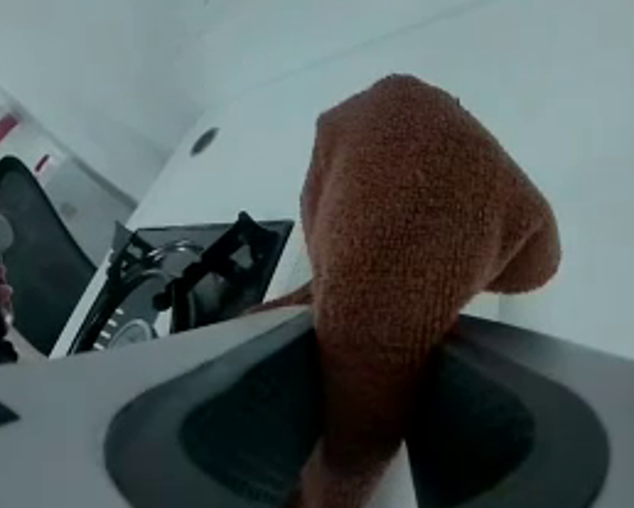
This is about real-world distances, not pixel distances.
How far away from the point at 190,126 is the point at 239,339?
0.836 meters

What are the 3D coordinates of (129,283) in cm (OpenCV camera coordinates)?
(-14.1, 2.8, 28.0)

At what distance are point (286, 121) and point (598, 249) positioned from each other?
1.345 feet

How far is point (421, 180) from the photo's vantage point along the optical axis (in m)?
0.086

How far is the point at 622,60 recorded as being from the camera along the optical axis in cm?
20.1

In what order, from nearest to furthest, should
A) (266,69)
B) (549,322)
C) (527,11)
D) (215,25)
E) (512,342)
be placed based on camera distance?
1. (512,342)
2. (549,322)
3. (527,11)
4. (215,25)
5. (266,69)

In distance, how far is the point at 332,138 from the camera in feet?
0.328

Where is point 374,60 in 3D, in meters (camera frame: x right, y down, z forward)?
(0.071, -0.242, 0.420)

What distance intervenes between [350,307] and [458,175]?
1.62 inches

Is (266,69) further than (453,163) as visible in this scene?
Yes

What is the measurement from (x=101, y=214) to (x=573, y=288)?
1607 mm

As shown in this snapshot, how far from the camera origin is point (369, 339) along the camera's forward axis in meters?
0.090

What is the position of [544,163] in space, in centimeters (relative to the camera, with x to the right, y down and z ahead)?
(15.5, -5.4, 22.1)

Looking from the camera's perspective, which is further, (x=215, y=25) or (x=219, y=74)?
(x=219, y=74)

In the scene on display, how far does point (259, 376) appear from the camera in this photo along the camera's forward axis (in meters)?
0.084

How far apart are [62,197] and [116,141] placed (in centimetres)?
46.6

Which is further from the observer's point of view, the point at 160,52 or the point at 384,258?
the point at 160,52

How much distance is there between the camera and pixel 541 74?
248 mm

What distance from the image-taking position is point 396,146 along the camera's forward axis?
0.088 meters

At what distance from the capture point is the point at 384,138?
9.0 cm

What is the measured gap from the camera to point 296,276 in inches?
7.81

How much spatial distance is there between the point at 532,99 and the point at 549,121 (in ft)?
0.103

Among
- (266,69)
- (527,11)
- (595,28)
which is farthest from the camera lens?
(266,69)
